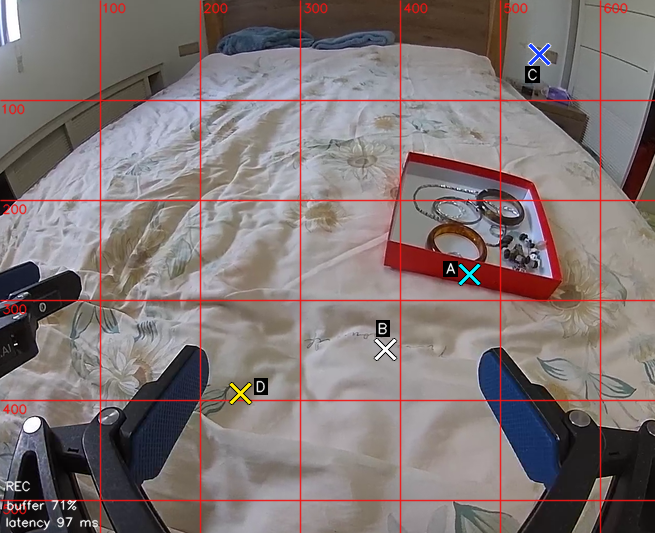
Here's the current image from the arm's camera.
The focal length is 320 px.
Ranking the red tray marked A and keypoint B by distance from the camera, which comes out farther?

red tray marked A

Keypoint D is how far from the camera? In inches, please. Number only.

9.6

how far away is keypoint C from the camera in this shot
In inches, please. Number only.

52.9

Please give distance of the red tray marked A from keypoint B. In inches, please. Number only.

4.9

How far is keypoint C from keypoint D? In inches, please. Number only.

90.3

